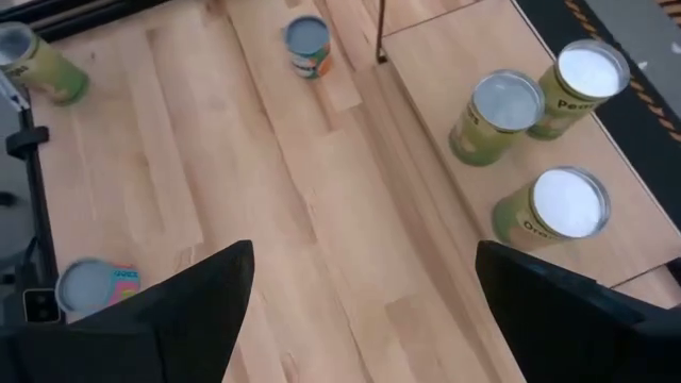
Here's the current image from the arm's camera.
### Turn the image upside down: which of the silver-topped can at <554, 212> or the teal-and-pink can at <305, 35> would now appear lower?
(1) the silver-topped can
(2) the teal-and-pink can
2

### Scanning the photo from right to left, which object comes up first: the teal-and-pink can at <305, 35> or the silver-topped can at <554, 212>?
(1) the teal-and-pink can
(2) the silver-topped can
2

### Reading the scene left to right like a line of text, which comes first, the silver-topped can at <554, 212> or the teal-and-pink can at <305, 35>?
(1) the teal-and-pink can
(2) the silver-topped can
1

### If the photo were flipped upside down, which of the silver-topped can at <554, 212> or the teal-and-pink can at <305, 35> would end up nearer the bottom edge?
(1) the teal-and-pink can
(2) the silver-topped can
1

